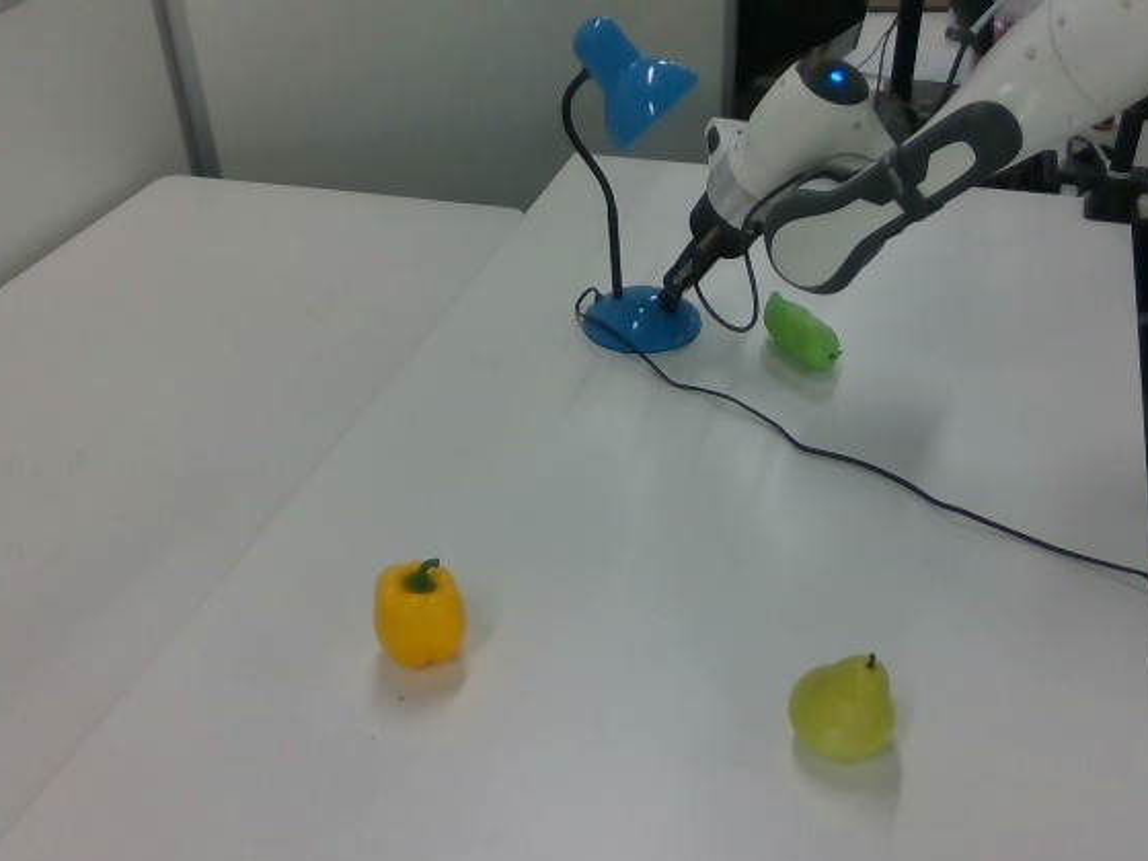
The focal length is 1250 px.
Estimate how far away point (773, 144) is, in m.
1.193
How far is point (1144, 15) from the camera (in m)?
0.929
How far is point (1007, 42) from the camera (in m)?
1.018
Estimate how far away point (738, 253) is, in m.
1.335
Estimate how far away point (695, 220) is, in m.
1.327
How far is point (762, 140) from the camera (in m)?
1.199
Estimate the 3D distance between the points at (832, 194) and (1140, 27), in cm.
27.6
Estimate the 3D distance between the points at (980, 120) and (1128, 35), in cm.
12.1
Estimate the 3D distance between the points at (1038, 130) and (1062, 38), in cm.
7.3
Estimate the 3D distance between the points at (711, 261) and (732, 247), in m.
0.046
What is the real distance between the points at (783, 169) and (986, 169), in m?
0.226
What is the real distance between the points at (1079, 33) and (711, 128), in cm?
42.4
